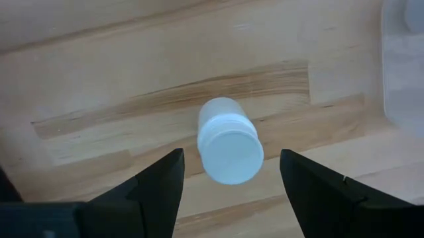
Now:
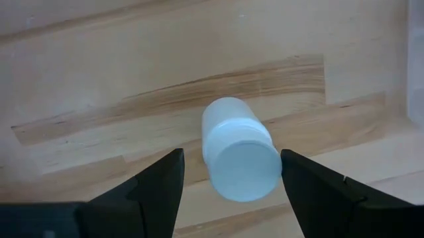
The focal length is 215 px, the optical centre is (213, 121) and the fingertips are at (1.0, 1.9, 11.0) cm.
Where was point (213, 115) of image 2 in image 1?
[207, 112]
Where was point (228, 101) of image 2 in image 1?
[221, 100]
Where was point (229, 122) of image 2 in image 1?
[220, 117]
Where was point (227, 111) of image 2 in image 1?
[220, 109]
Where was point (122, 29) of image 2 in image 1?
[132, 37]
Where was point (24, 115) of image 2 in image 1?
[41, 112]
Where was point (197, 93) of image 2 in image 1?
[194, 94]
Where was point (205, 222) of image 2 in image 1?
[202, 212]
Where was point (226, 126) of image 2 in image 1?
[217, 121]
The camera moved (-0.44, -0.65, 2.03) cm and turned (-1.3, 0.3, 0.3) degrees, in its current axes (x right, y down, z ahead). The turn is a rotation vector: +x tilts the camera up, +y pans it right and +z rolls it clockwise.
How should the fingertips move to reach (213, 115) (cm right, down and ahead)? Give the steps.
In image 1: (207, 112)
Lens distortion: small
With the camera's turn undone = (207, 112) rotated by (1.3, -0.3, -0.3) degrees = (206, 107)
Disparity in y = 107 − 115 = -8 px, too small to triangulate
Estimated depth ≈ 14.2 cm
Right of the camera = (x − centre x) × depth / focal length = (213 − 213) × 14.2 / 215 = 0.0 cm
Down from the camera = (y − centre y) × depth / focal length = (115 − 121) × 14.2 / 215 = -0.4 cm
Offset = (right, down, depth) − fingertips = (0.0, -0.4, 14.2) − (1.0, 1.9, 11.0) = (-1.0, -2.3, 3.2) cm
Would the fingertips close on that exact spot? no
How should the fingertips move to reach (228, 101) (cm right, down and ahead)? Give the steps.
In image 1: (221, 100)
Lens distortion: small
With the camera's turn undone = (221, 100) rotated by (1.3, -0.3, -0.3) degrees = (220, 95)
Disparity in x = 220 − 228 = -8 px, too small to triangulate
Estimated depth ≈ 15.7 cm
Right of the camera = (x − centre x) × depth / focal length = (228 − 213) × 15.7 / 215 = 1.1 cm
Down from the camera = (y − centre y) × depth / focal length = (101 − 121) × 15.7 / 215 = -1.5 cm
Offset = (right, down, depth) − fingertips = (1.1, -1.5, 15.7) − (1.0, 1.9, 11.0) = (0.1, -3.4, 4.7) cm
Would the fingertips close on that exact spot? no
